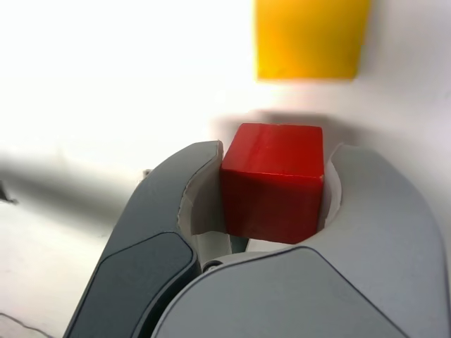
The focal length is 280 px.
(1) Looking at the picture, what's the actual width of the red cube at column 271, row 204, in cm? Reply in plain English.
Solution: In reality, the red cube at column 271, row 204 is 3.8 centimeters wide.
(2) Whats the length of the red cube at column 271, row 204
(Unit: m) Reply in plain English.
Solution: Measured end to end, the red cube at column 271, row 204 is approximately 0.054 meters.
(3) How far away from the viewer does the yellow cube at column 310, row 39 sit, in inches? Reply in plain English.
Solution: Seen from the camera, the yellow cube at column 310, row 39 lies at a depth of 4.0 inches.
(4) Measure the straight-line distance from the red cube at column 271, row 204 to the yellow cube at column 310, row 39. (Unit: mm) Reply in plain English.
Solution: The straight-line distance between the red cube at column 271, row 204 and the yellow cube at column 310, row 39 is 64 millimeters.
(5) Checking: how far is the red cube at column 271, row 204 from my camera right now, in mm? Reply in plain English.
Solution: The camera sees the red cube at column 271, row 204 at a depth of 109 millimeters.
